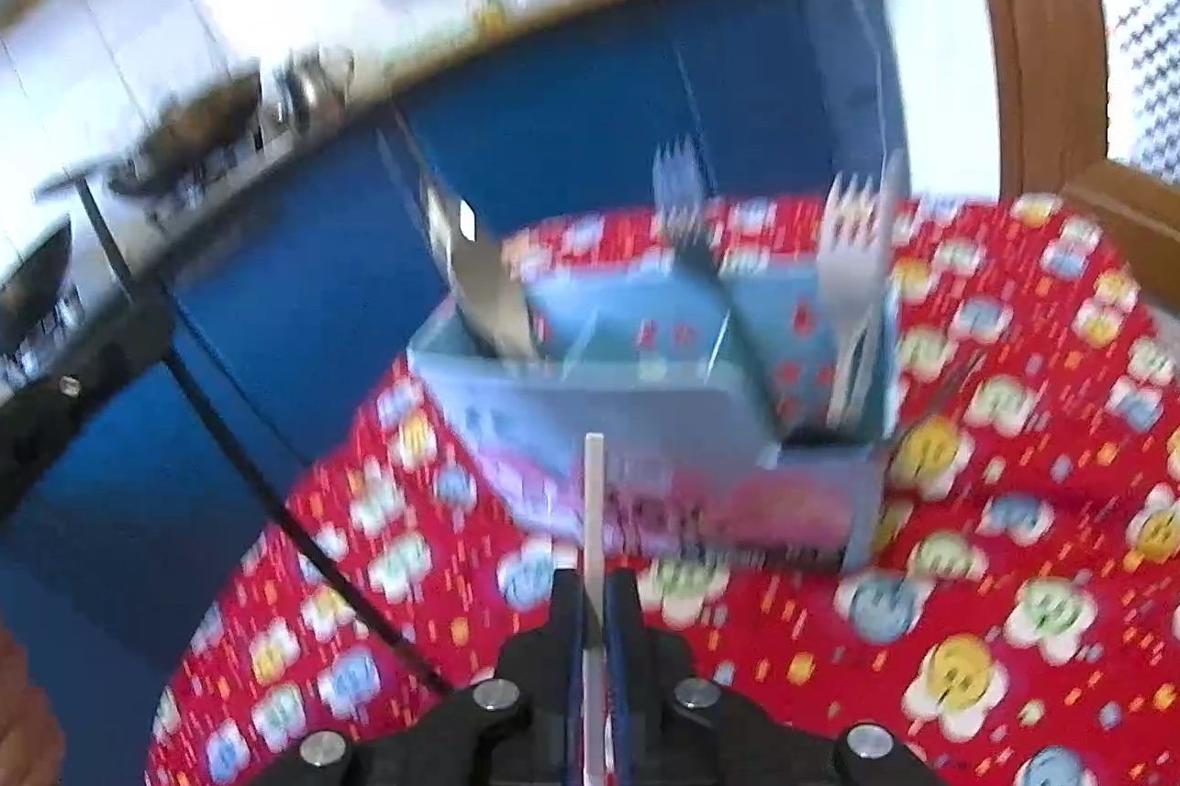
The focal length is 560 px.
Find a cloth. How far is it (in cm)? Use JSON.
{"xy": [1047, 627], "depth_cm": 15.4}
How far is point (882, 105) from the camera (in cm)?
109.9
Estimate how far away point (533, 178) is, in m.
0.769
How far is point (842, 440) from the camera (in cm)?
16.8
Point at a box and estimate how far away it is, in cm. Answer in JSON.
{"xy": [680, 424], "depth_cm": 18.3}
